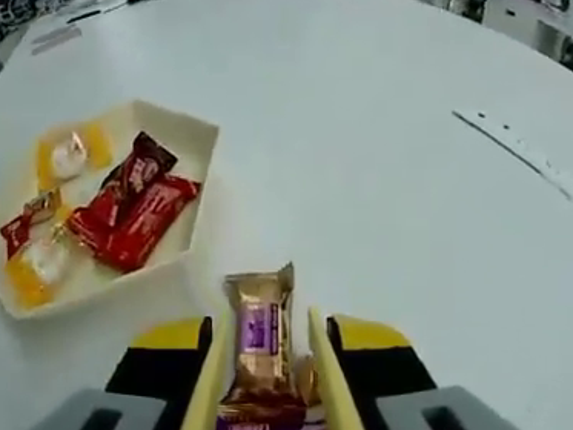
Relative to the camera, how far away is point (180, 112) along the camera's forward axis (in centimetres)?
24.8

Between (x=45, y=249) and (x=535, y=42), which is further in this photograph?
(x=535, y=42)

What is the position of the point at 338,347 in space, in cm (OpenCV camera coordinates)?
(1.5, 3.9, 8.7)

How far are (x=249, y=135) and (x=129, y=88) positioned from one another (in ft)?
0.67

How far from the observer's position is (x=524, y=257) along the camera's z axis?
194mm

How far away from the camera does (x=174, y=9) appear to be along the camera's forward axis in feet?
2.22

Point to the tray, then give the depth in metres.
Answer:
[189,134], 0.248 metres

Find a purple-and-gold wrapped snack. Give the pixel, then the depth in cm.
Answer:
[260,341], 14.7 cm

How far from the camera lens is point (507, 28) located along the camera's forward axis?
1.46 meters

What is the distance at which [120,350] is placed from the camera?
15.3 centimetres

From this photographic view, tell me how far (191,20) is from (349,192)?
1.880 feet

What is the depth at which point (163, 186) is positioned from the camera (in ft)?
0.70

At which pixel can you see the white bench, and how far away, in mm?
[430,221], 219 mm

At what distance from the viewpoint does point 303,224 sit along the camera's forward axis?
0.716ft

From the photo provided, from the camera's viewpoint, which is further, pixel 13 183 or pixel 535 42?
pixel 535 42

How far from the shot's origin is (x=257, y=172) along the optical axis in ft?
0.83

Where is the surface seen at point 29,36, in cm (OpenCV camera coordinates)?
(-87.6, -58.0, 71.3)

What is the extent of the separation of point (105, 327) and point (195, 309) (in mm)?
57

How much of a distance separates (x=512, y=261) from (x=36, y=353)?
32.2 cm
